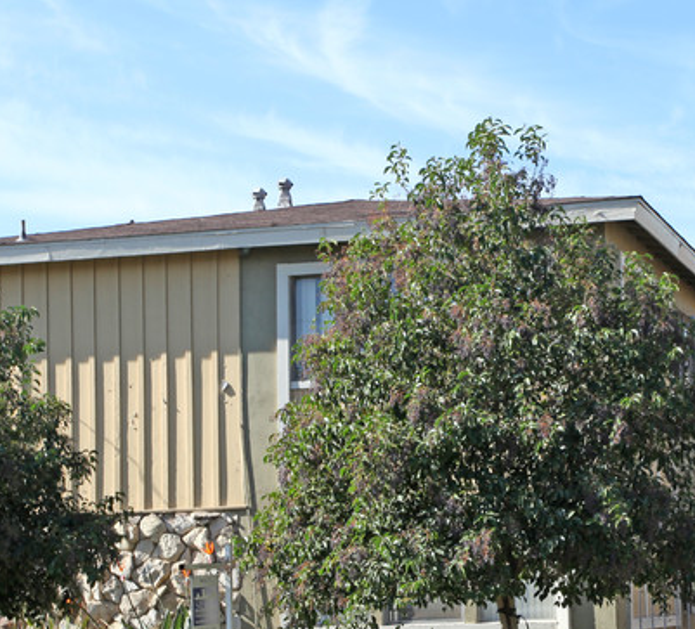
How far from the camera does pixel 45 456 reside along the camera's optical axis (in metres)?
16.2

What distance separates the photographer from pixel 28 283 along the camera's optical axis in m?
21.8

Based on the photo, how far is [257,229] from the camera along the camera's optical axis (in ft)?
66.6

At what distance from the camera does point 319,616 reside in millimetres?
15813

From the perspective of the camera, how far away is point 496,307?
46.8 ft

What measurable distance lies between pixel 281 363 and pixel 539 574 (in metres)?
6.36

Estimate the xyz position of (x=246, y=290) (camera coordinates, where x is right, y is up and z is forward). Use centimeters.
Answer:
(-127, 30, 2078)

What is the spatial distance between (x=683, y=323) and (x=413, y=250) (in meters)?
2.56

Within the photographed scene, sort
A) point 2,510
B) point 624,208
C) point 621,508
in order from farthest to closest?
point 624,208 → point 2,510 → point 621,508

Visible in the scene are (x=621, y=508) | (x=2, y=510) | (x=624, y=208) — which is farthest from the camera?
(x=624, y=208)

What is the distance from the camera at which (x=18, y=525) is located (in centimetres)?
1575

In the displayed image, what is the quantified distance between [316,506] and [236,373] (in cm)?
573

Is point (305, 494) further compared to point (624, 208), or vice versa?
point (624, 208)

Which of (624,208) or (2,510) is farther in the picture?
(624,208)

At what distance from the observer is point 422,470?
46.6 feet

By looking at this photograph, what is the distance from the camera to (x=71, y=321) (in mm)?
21532

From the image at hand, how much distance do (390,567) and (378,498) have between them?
63cm

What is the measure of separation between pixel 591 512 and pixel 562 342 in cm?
150

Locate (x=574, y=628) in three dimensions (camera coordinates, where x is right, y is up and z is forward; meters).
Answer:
(2.64, -3.65, 18.81)

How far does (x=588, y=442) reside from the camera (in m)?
14.1

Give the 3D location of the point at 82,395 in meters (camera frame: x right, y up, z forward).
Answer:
(-3.45, -1.06, 21.31)

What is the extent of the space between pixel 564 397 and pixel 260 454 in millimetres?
7191
